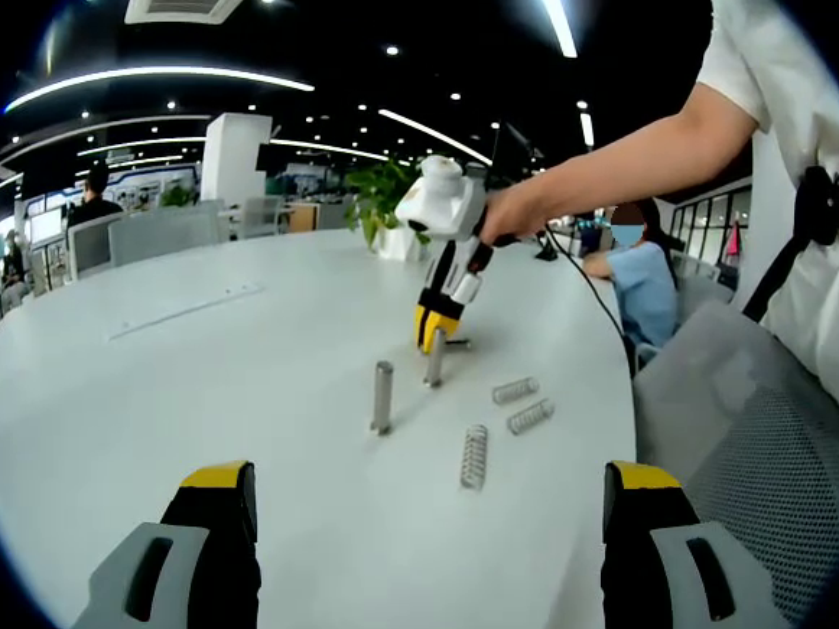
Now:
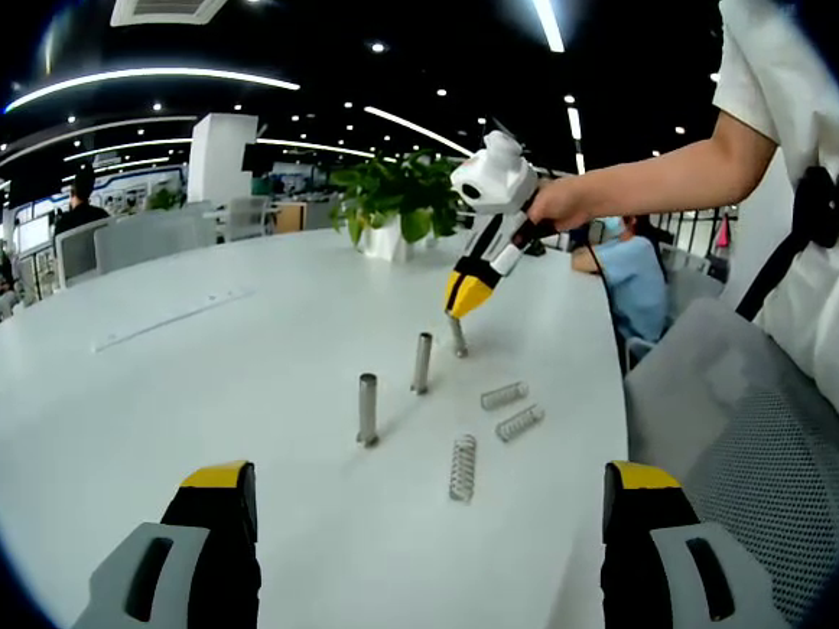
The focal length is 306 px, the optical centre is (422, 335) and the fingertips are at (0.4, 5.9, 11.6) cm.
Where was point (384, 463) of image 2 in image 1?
[396, 454]
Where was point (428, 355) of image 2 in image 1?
[442, 349]
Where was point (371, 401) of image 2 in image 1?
[387, 389]
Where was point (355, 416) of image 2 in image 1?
[370, 403]
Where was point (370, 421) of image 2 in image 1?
[385, 410]
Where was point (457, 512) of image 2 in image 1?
[465, 505]
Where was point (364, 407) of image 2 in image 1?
[380, 394]
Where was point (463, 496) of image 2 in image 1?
[474, 484]
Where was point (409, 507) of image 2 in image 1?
[419, 496]
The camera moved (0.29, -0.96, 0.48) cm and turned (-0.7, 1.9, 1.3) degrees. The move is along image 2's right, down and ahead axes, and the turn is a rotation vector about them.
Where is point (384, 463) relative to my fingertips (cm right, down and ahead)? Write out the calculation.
Same point in image 1: (396, 454)
Lens distortion: too large to triangulate
Depth ≈ 20.0 cm
Right of the camera ≈ -2.6 cm
Down from the camera ≈ 9.0 cm
Offset = (right, down, depth) - fingertips = (-2.6, 9.0, 20.0) - (0.4, 5.9, 11.6) = (-3.0, 3.1, 8.4) cm
Between the fingers? no
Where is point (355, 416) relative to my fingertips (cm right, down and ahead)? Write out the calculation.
Same point in image 1: (370, 403)
Lens distortion: too large to triangulate
Depth ≈ 24.2 cm
Right of the camera ≈ -5.5 cm
Down from the camera ≈ 6.7 cm
Offset = (right, down, depth) - fingertips = (-5.5, 6.7, 24.2) - (0.4, 5.9, 11.6) = (-5.9, 0.8, 12.6) cm
Between the fingers? no
